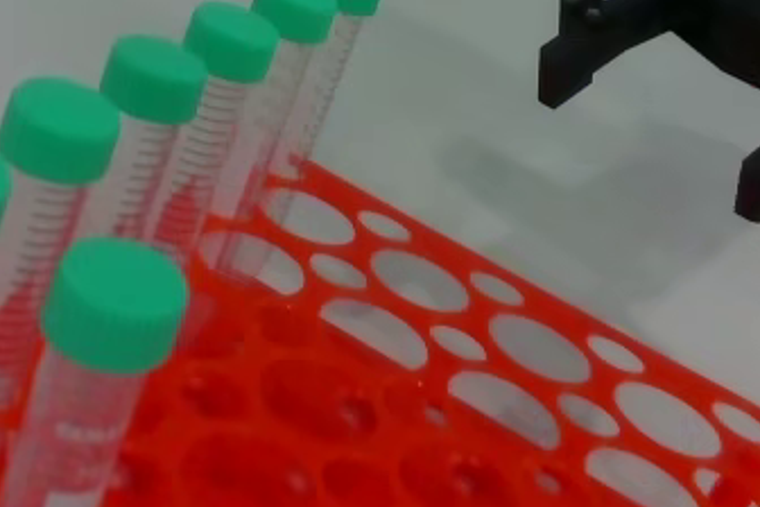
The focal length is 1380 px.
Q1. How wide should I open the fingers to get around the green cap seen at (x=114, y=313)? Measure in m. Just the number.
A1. 0.019

